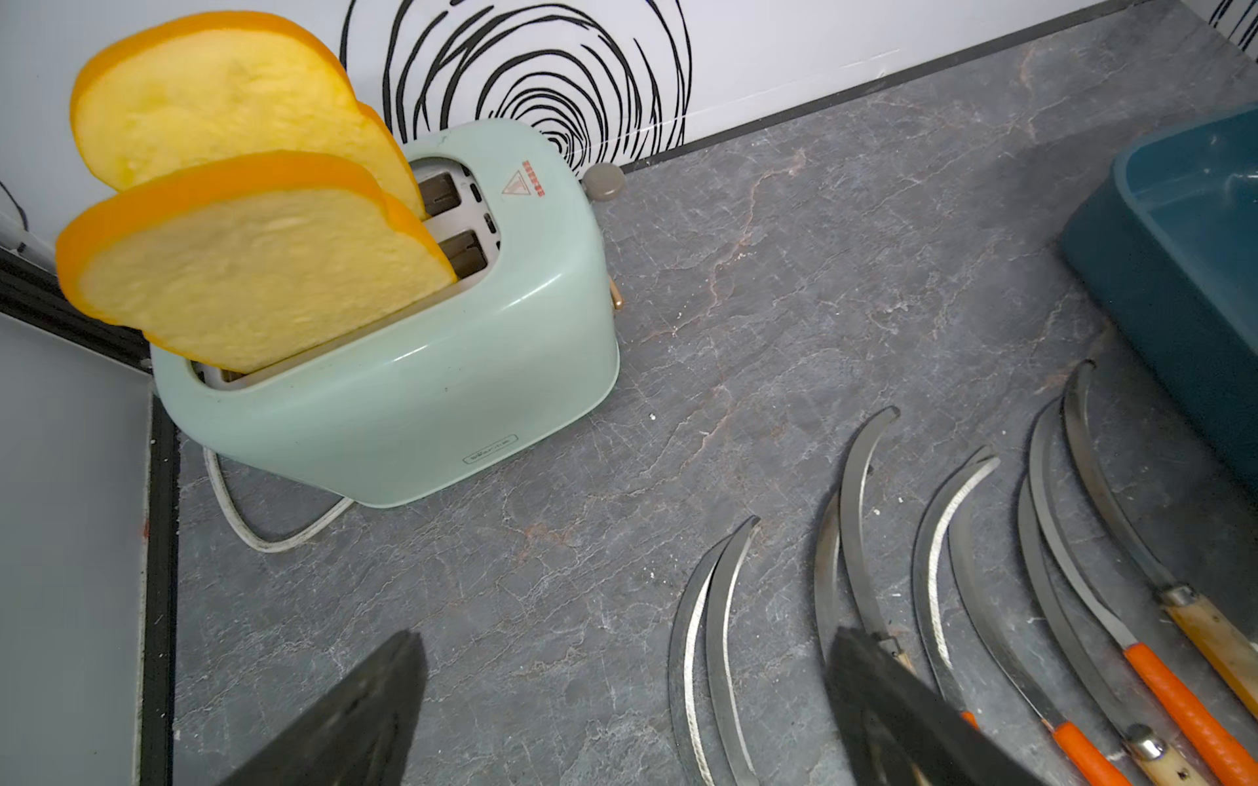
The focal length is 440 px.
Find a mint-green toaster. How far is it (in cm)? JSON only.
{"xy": [430, 394], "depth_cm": 22.3}
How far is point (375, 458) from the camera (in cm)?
25.4
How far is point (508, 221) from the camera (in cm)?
22.1
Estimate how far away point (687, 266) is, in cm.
40.2
